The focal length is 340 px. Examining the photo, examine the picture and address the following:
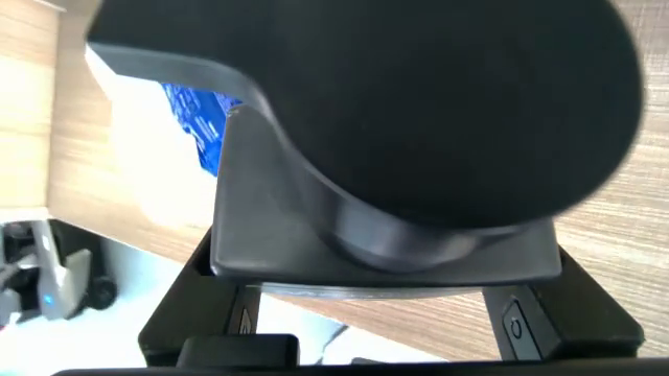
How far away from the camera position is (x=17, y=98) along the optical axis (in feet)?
1.69

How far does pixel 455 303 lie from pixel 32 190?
657 millimetres

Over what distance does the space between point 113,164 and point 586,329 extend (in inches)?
22.26

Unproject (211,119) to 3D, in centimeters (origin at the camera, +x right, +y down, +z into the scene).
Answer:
(-11.7, -6.6, 32.7)

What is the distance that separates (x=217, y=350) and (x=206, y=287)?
20 millimetres

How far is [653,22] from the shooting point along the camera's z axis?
24.9 centimetres

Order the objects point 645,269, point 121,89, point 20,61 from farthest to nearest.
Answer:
point 20,61 > point 121,89 > point 645,269

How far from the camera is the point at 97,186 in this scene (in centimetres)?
50.7

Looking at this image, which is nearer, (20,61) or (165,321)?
(165,321)

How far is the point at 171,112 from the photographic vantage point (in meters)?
0.39

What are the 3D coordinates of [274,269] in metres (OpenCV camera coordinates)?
(-0.012, 0.017, 0.069)

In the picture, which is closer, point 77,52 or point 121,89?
point 121,89

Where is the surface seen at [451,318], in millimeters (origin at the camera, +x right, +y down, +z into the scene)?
(106, 117, 307)

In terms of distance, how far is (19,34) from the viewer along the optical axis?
19.75 inches

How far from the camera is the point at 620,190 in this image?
0.847 ft

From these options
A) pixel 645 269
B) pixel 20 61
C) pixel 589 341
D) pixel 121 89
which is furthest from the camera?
pixel 20 61

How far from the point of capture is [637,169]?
0.25 m

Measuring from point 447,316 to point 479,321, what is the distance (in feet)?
0.09

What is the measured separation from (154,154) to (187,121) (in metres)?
0.09

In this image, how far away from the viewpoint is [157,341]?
71mm

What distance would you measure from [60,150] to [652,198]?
2.436ft

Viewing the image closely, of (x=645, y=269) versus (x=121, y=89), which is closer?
(x=645, y=269)

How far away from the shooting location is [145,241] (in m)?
0.47
